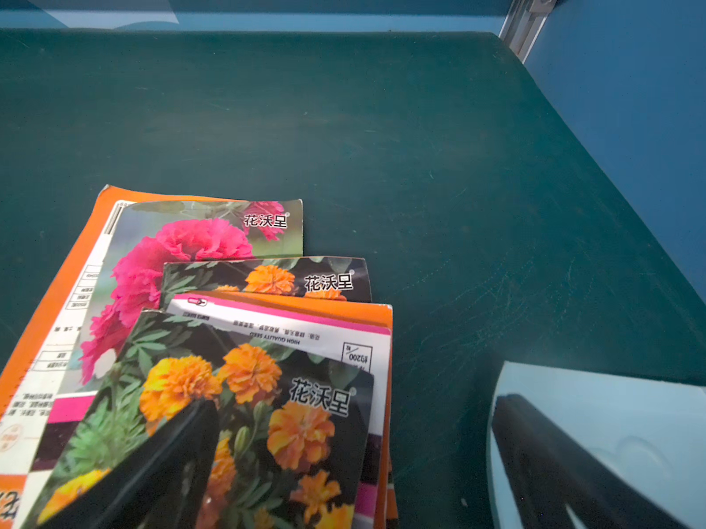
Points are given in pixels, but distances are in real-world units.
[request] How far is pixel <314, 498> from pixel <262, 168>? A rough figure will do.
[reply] Looks like 20 cm.
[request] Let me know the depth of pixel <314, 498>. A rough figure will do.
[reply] It's 11 cm away.
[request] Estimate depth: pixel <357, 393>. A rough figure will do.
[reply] I'd estimate 13 cm.
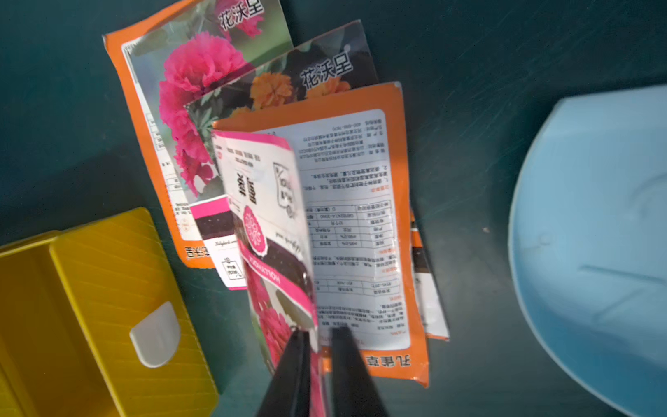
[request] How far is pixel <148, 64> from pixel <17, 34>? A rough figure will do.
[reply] Looks like 16 cm.
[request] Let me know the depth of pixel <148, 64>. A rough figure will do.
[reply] It's 18 cm away.
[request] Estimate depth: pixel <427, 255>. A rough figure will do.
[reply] I'd estimate 16 cm.
